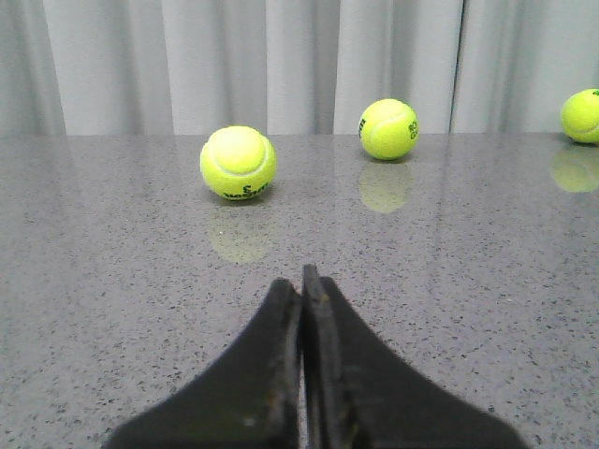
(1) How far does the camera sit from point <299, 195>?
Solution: 0.451 m
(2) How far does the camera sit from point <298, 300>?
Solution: 0.113 m
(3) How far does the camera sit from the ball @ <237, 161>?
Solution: 0.399 m
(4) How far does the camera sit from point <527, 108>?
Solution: 0.655 m
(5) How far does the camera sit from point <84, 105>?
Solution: 0.655 m
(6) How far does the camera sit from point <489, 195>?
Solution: 0.431 m
